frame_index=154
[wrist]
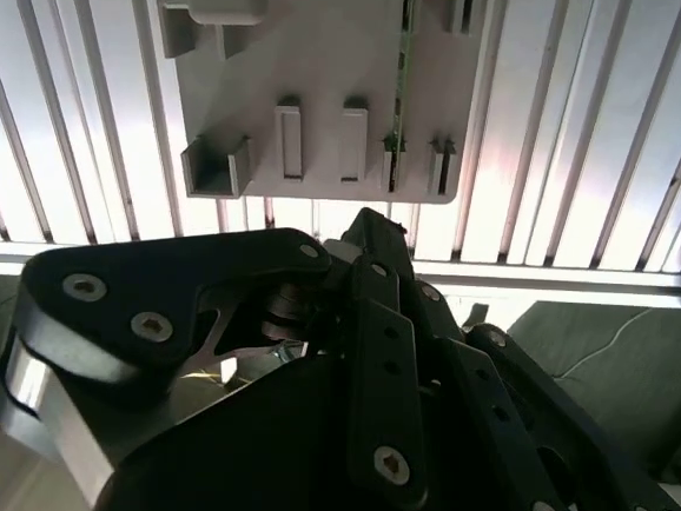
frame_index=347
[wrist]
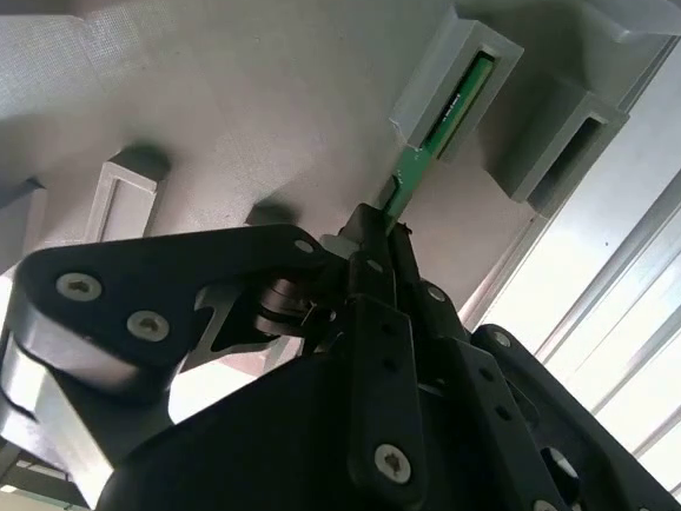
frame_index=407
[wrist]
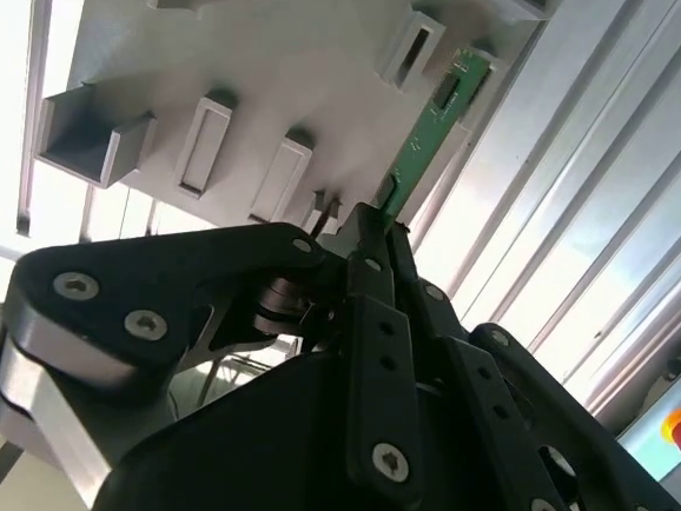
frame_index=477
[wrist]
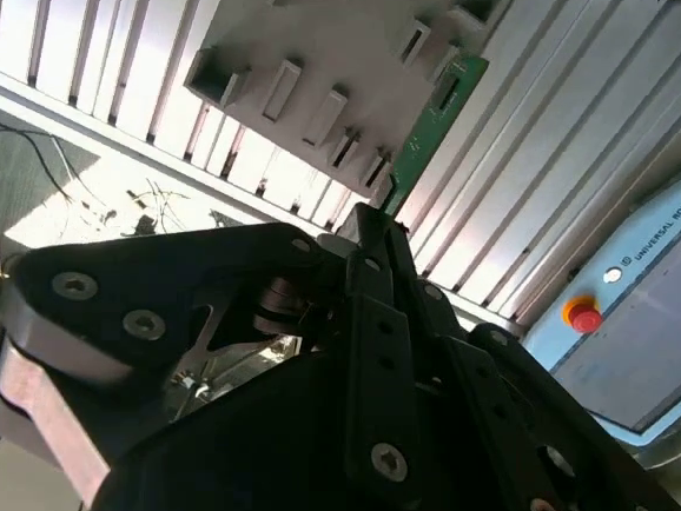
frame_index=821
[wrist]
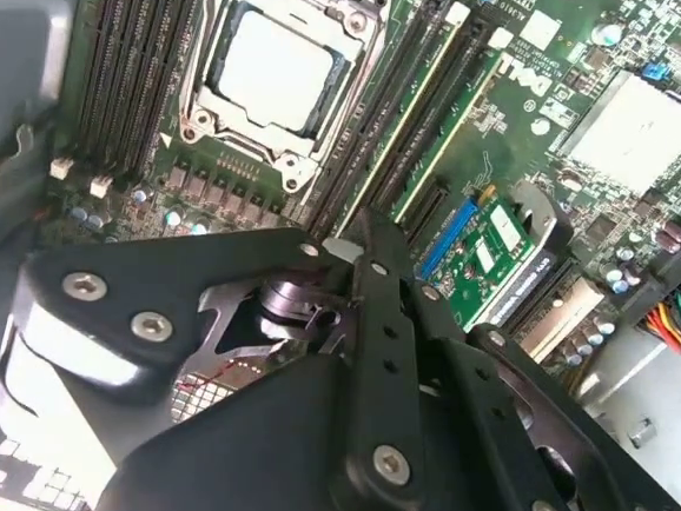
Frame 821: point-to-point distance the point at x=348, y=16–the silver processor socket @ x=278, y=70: 3.8 cm
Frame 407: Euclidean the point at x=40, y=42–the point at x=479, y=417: 28.7 cm
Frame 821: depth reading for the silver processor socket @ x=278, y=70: 20.9 cm
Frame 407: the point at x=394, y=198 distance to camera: 16.4 cm
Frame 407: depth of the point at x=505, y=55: 24.2 cm
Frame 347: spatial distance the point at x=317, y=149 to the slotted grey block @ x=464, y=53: 5.5 cm
